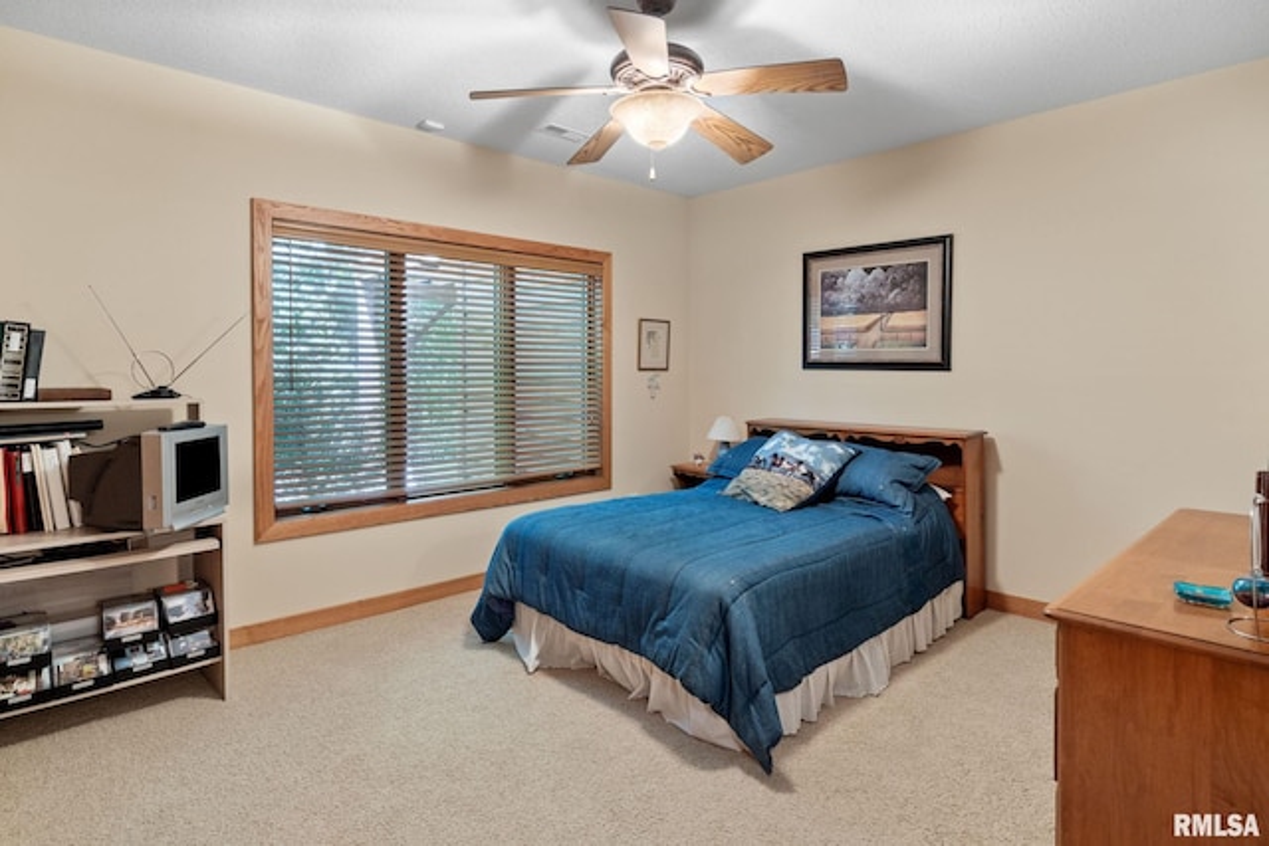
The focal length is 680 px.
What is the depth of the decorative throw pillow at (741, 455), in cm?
404.3
